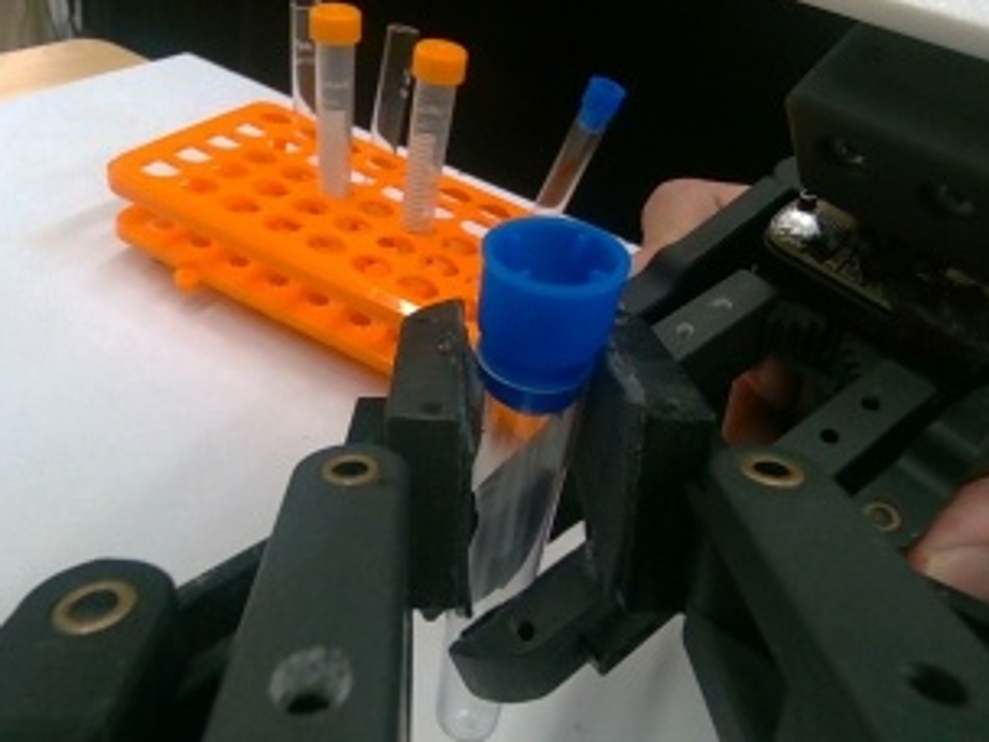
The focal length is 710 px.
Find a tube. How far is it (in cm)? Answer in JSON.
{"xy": [437, 56], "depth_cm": 27.4}
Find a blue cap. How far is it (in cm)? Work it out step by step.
Position in the image: (557, 261)
Opposite edges: (545, 413), (558, 218)
Size in pixels = sqrt((558 - 545)^2 + (413 - 218)^2) = 195 px
Actual size ≈ 2.5 cm
Distance from the camera = focal length * actual size / size in pixels = 710 * 2.5 / 195 = 9.1 cm
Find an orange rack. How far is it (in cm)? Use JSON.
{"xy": [313, 255], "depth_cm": 29.5}
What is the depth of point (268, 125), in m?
0.38
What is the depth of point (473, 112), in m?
1.10
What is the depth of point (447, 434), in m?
0.08
